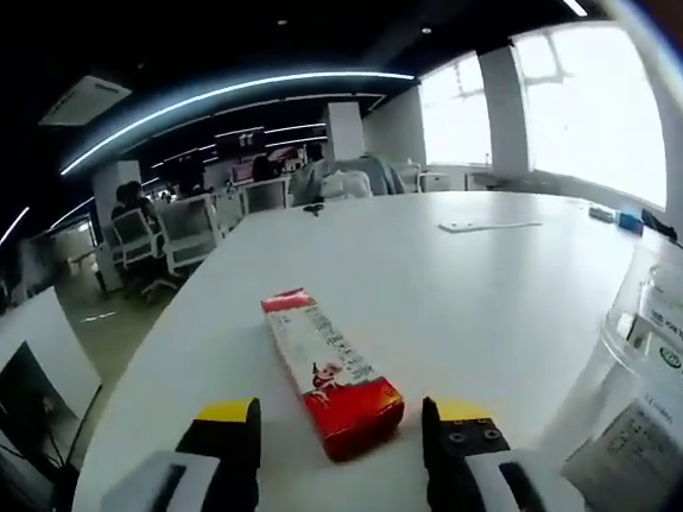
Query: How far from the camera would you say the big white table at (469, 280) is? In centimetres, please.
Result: about 24.6 cm
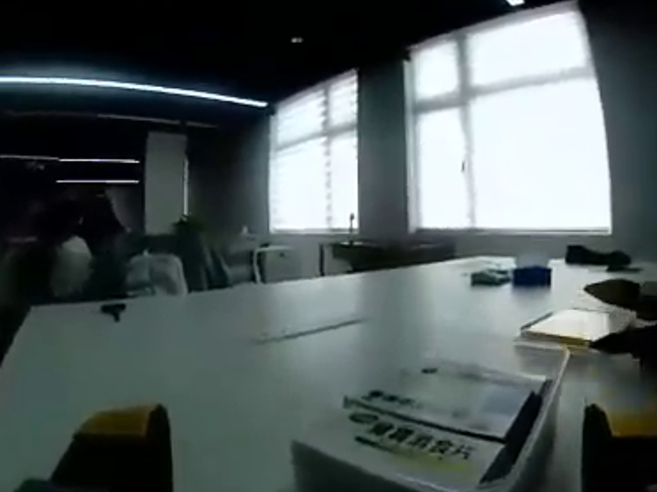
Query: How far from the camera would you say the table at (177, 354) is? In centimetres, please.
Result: about 56.2 cm
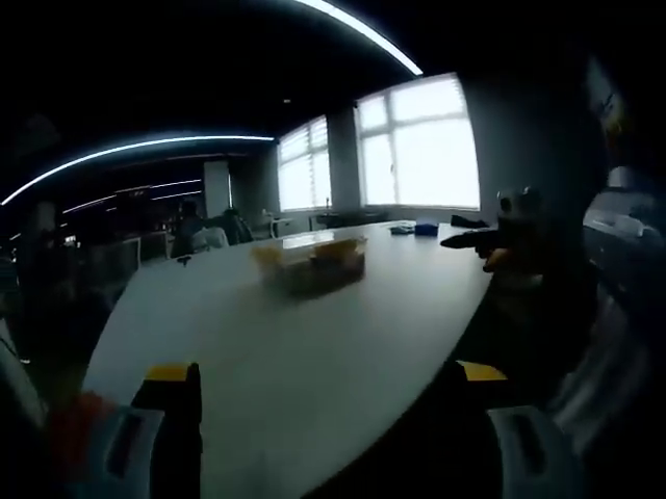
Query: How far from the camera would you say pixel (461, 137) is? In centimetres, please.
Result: about 209.0 cm
